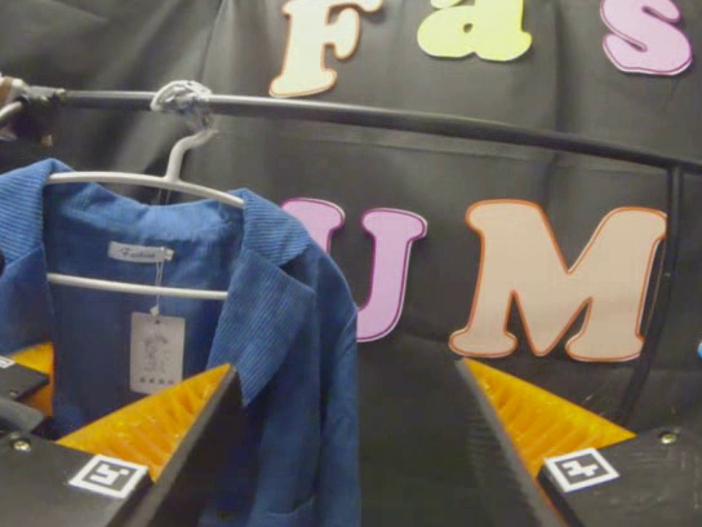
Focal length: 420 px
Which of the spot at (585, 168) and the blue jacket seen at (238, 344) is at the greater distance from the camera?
the spot at (585, 168)
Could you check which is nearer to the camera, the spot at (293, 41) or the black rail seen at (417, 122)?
the black rail seen at (417, 122)
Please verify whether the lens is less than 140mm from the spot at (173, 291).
no
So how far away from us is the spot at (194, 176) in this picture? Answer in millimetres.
1011mm
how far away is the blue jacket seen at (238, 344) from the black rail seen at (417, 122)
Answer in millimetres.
267mm
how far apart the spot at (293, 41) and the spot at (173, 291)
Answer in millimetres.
881mm
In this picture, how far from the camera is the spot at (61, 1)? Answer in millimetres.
590mm
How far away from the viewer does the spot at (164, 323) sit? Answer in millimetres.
345mm
